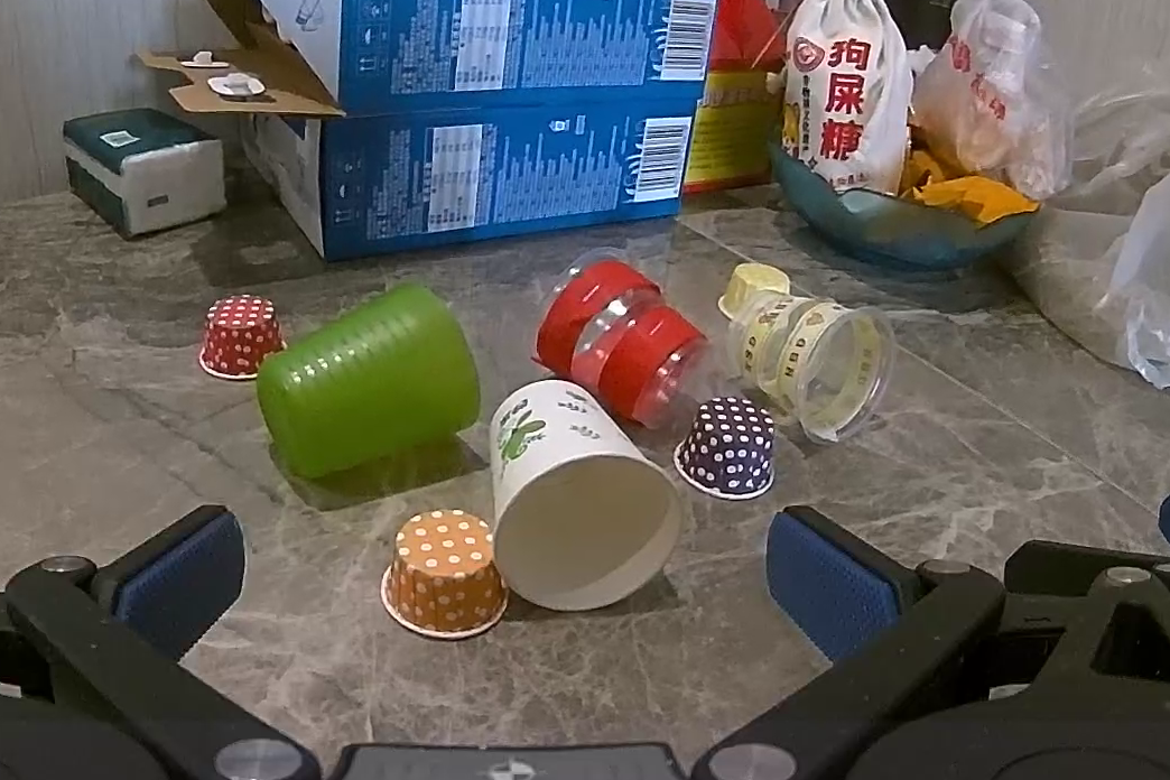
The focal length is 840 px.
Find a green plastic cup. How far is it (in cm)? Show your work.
Location: (381, 380)
Opposite edges: (264, 420), (466, 345)
Size in the image = sqrt((466 - 264)^2 + (420 - 345)^2) = 215 px
True size ≈ 9.2 cm
Distance = focal length * true size / size in the image = 840 * 9.2 / 215 = 35.9 cm
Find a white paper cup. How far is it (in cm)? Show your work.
Location: (587, 517)
Opposite edges: (493, 497), (677, 491)
Size in the image = sqrt((677 - 493)^2 + (497 - 491)^2) = 184 px
True size ≈ 6.6 cm
Distance = focal length * true size / size in the image = 840 * 6.6 / 184 = 30.1 cm
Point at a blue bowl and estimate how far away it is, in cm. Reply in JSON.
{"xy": [880, 229], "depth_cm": 57.2}
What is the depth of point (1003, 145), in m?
0.561
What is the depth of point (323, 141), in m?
0.505
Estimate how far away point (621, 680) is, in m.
0.277
